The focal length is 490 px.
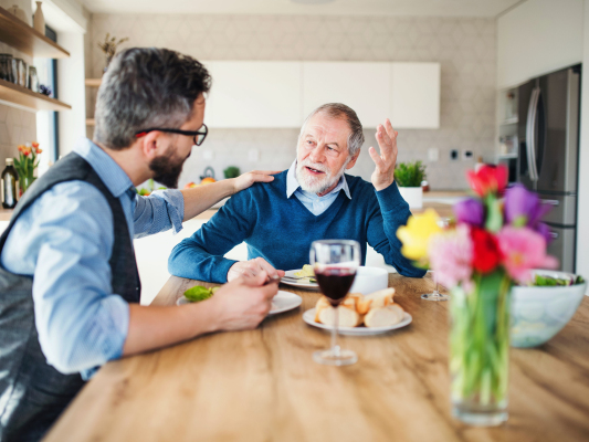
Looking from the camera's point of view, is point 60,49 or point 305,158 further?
point 60,49

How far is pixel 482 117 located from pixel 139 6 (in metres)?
3.71

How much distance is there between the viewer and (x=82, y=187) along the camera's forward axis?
90 cm

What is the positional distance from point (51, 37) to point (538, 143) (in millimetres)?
4446

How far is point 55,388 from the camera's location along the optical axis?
3.06 ft

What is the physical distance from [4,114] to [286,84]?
97.6 inches

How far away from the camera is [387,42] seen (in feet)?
16.8

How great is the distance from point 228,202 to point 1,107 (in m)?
2.23

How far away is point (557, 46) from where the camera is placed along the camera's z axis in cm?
422

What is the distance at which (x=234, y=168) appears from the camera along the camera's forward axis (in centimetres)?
491

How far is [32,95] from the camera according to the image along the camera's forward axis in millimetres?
2964

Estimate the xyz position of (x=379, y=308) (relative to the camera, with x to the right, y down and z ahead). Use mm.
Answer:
(165, 171, 959)

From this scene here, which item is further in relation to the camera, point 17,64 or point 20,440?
point 17,64

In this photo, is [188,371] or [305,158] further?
[305,158]

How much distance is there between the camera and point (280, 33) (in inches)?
198

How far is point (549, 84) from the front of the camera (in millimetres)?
3996

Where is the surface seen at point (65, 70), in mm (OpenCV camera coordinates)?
(-2208, -1456, 4704)

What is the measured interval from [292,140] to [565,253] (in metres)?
2.73

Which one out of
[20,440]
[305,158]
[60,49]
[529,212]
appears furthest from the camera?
[60,49]

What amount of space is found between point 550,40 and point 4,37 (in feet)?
13.9

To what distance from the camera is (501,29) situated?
17.0 feet

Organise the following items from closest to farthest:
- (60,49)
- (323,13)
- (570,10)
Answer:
(60,49)
(570,10)
(323,13)

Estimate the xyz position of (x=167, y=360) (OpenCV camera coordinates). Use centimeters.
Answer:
(-21, 23, 79)
